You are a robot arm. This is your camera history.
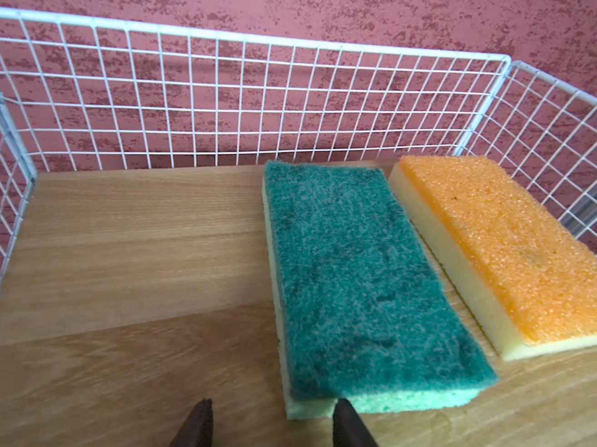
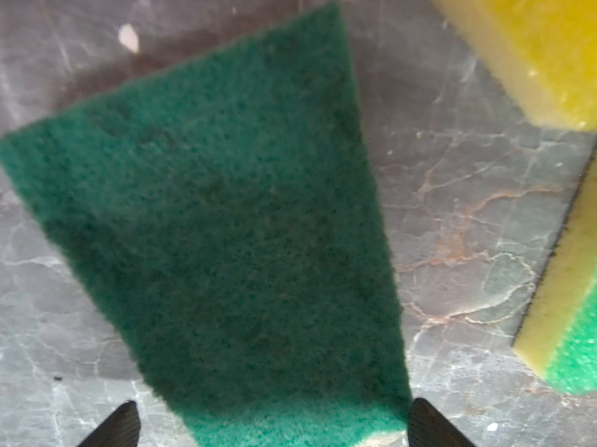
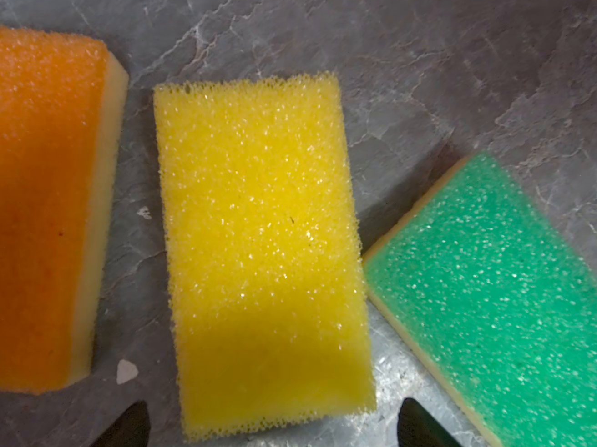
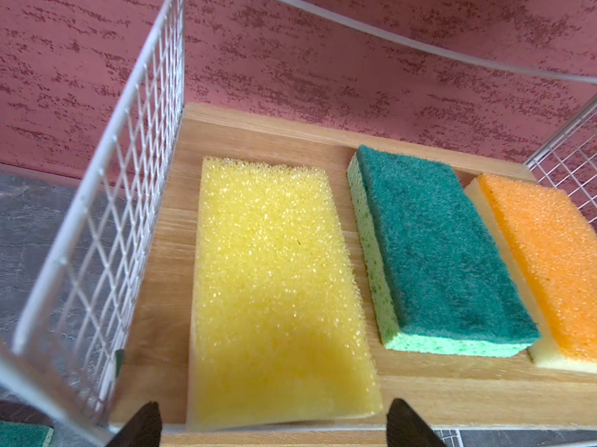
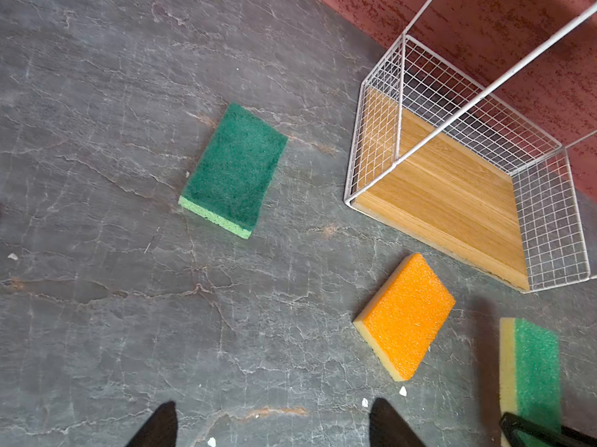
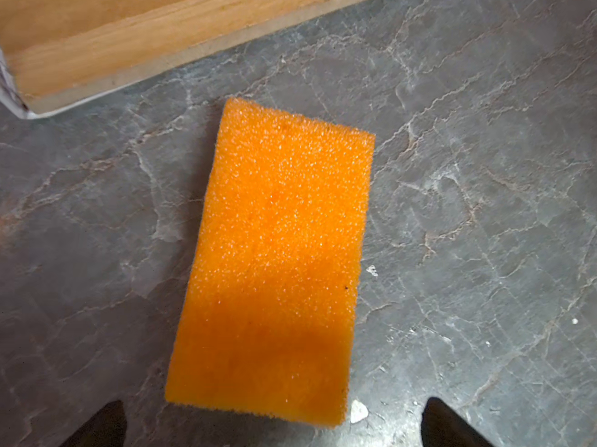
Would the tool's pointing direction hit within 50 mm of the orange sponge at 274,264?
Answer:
Yes.
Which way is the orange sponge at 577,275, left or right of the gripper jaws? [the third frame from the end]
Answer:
Right.
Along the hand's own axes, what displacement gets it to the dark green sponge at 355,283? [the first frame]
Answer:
34 mm to the right; 20 mm up; 39 mm forward.
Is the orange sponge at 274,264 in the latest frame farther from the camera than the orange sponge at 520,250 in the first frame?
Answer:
No.
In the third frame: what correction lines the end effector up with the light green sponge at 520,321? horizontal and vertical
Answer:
93 mm to the right; 12 mm up.
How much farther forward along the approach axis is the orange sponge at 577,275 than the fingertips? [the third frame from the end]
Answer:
81 mm.
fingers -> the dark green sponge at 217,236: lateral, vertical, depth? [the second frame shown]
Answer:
12 mm to the left; 57 mm up; 2 mm forward.
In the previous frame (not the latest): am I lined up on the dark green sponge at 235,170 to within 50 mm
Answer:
Yes.
